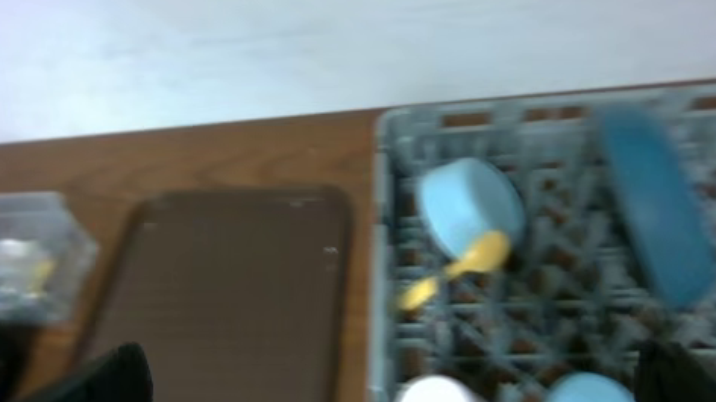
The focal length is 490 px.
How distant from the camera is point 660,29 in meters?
0.611

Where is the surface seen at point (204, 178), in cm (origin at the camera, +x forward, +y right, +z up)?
(70.4, -21.5, 3.2)

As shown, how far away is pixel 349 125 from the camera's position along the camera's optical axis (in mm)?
721

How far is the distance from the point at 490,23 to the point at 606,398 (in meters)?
0.459

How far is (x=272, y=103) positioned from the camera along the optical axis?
732 millimetres

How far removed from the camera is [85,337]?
22.78 inches

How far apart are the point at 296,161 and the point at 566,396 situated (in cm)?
46.7

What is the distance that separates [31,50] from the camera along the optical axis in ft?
2.209

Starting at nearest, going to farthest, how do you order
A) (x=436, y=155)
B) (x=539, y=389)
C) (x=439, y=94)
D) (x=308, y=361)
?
(x=539, y=389) → (x=308, y=361) → (x=436, y=155) → (x=439, y=94)

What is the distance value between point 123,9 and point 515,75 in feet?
1.687

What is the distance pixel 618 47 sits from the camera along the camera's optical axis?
633mm

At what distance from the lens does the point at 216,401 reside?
0.509 meters

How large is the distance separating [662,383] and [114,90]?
779mm

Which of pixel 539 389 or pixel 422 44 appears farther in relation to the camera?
pixel 422 44

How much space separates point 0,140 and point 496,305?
2.647ft

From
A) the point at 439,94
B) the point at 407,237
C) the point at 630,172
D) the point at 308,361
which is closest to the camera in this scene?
the point at 630,172

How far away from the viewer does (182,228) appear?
65.4 cm

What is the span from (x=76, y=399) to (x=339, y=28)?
0.609m

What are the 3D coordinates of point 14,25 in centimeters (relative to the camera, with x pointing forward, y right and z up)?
(64.3, -43.6, 22.4)

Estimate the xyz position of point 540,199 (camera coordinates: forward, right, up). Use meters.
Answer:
(0.573, 0.217, 0.002)

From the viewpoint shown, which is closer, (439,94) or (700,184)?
(700,184)

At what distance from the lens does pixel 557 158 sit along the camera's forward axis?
602 mm
